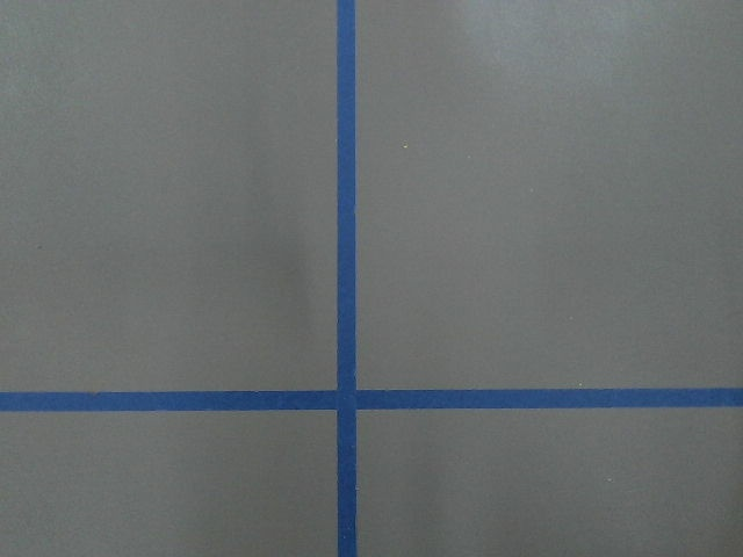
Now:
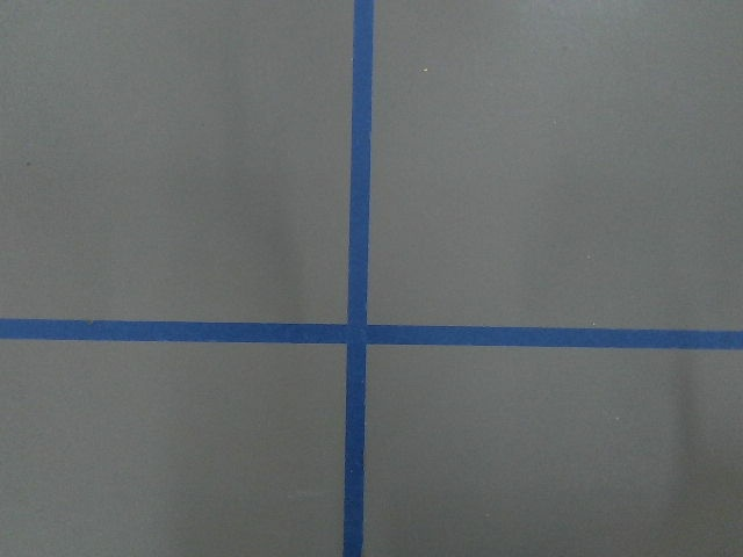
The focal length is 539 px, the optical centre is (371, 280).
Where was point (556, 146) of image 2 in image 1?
[533, 213]
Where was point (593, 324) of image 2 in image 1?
[580, 384]
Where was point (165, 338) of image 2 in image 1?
[163, 407]
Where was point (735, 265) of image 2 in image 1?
[719, 322]
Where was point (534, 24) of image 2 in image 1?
[507, 101]
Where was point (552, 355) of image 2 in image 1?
[539, 417]
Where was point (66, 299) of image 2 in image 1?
[72, 373]
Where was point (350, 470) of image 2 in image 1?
[343, 536]
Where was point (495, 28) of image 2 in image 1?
[469, 106]
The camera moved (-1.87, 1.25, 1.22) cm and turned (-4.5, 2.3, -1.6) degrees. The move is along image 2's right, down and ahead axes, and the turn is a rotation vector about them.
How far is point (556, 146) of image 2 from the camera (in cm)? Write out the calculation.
Same point in image 1: (533, 213)
Lens distortion: small
Without the rotation = (533, 213) rotated by (4.5, -2.3, 1.6) degrees = (514, 175)
Parallax in x = 514 - 556 = -42 px
Pixels from centre = 514 - 371 = 143 px
Depth = (focal length * move right - pixels from centre * move ahead) / parallax = (539 * (-1.87) - 143 * 1.22) / (-42) = (-1007.93 - 174.46) / (-42) = -1182.39 / (-42) = 28.2 cm
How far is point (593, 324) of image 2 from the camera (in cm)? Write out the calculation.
Same point in image 1: (580, 384)
Lens distortion: small
Without the rotation = (580, 384) rotated by (4.5, -2.3, 1.6) degrees = (551, 345)
Parallax in x = 551 - 593 = -42 px
Pixels from centre = 551 - 371 = 180 px
Depth = (focal length * move right - pixels from centre * move ahead) / parallax = (539 * (-1.87) - 180 * 1.22) / (-42) = (-1007.93 - 219.6) / (-42) = -1227.53 / (-42) = 29.2 cm
